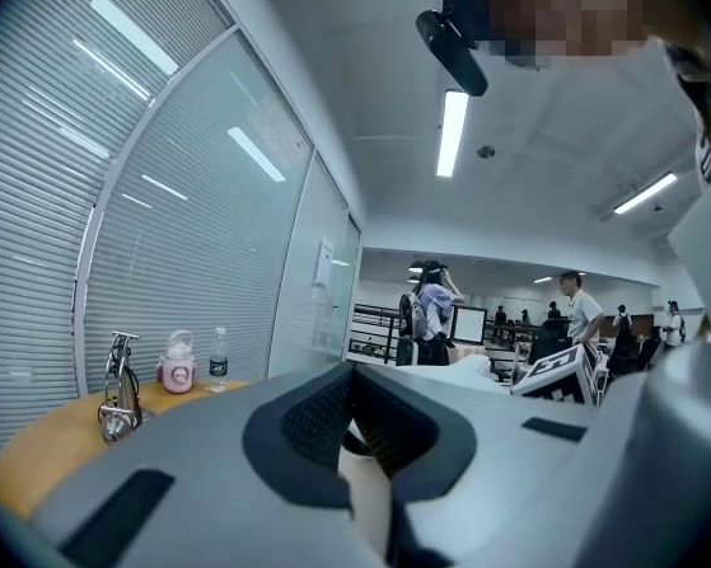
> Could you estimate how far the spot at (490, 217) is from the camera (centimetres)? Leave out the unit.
297.4
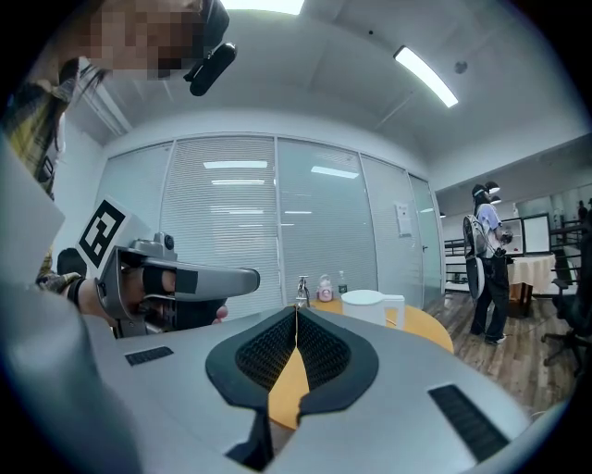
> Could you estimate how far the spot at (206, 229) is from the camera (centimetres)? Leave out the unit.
104.7
